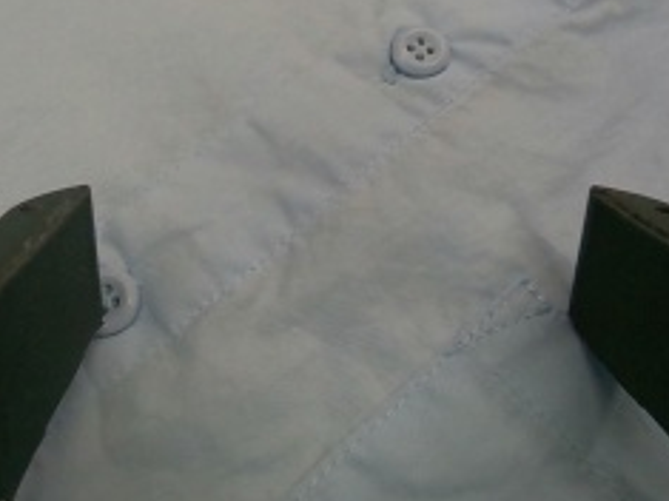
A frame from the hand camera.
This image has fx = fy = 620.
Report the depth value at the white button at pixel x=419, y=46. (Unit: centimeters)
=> 12.0
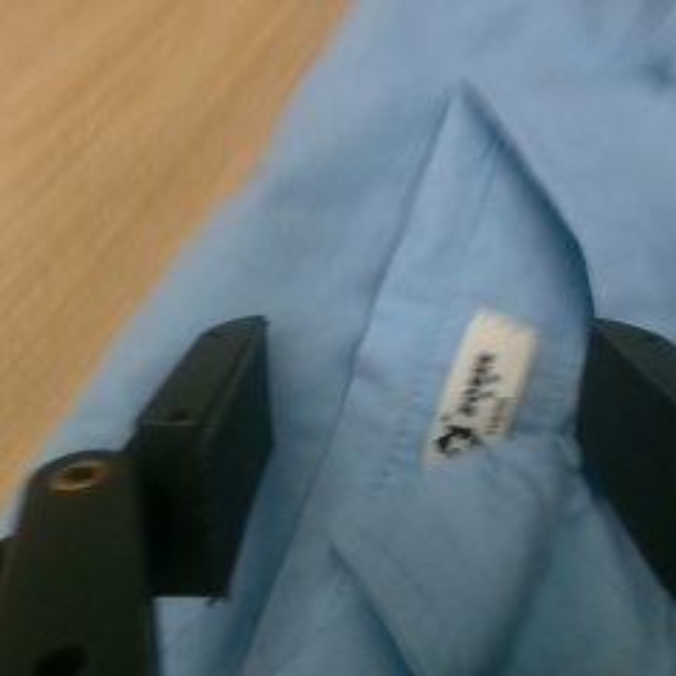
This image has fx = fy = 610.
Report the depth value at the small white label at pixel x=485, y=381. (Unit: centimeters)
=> 10.6
